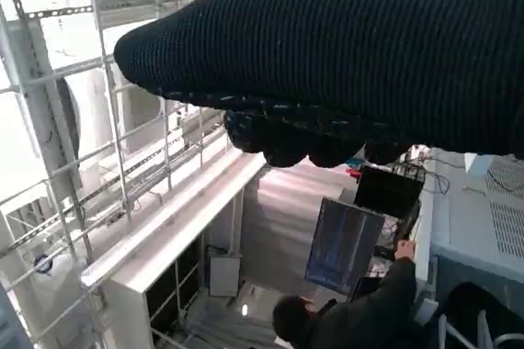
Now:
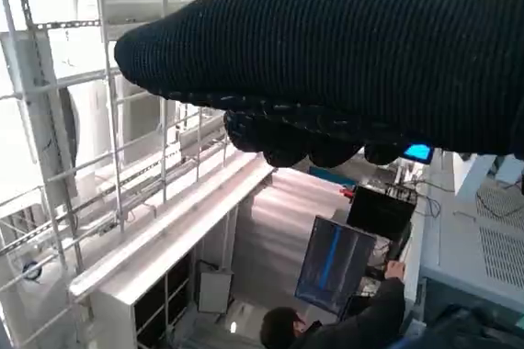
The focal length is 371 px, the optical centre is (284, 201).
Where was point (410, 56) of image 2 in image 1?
on the gripper
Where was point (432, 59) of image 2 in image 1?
on the gripper
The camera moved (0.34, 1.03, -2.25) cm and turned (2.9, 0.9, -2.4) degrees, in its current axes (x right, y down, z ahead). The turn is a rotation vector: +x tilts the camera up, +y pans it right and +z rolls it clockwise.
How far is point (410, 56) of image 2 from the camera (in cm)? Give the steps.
Same point in image 1: it moves with the camera, so can't triangulate
Depth by eye ≈ 6.2 cm
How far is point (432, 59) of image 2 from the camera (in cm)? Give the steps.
Same point in image 1: it moves with the camera, so can't triangulate
Depth by eye ≈ 6.1 cm
